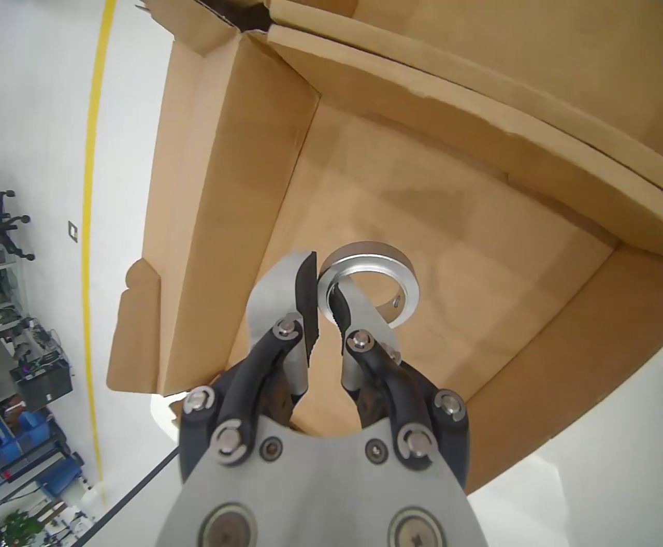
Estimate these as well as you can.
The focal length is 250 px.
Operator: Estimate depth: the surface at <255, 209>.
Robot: Approx. 7.4 inches
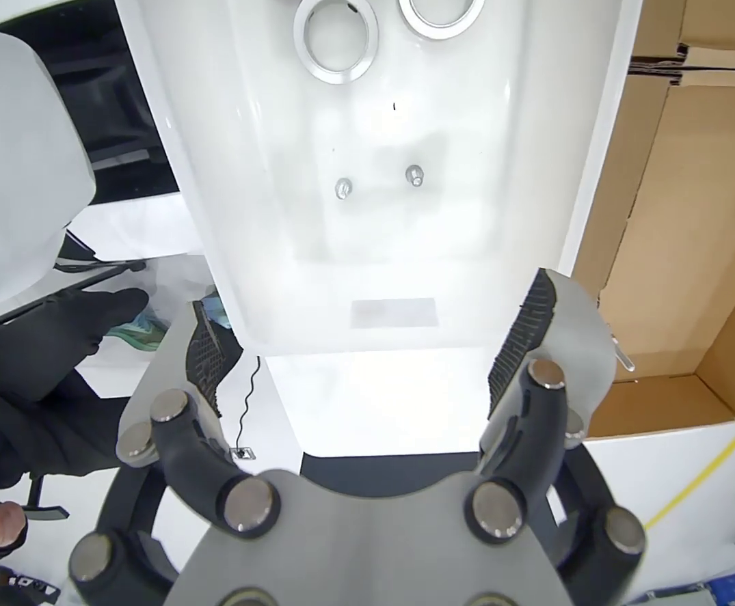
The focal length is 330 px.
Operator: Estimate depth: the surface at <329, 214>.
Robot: Approx. 10.2 inches
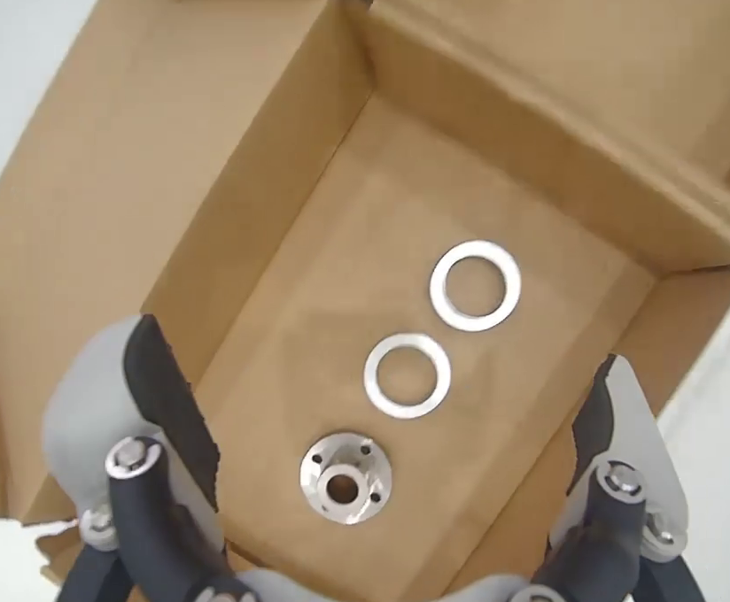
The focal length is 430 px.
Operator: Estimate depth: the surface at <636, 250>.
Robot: Approx. 9.2 inches
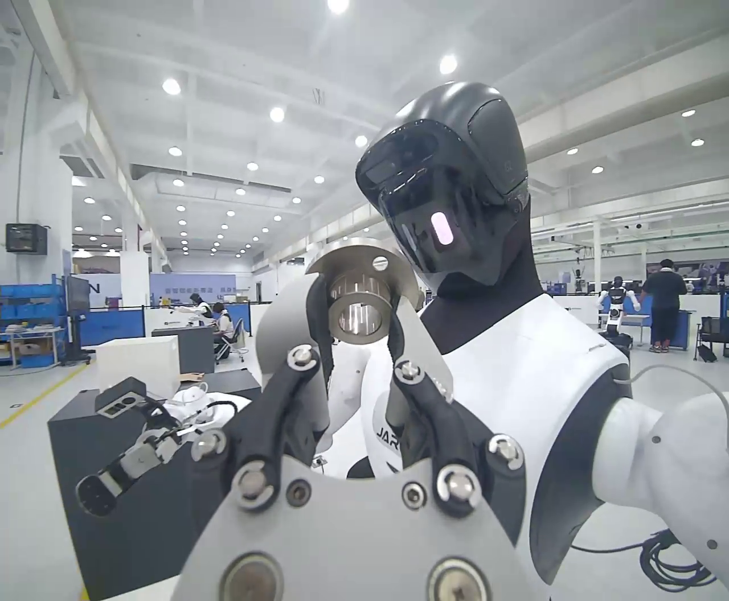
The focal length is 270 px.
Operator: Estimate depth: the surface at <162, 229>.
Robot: Approx. 294.9 inches
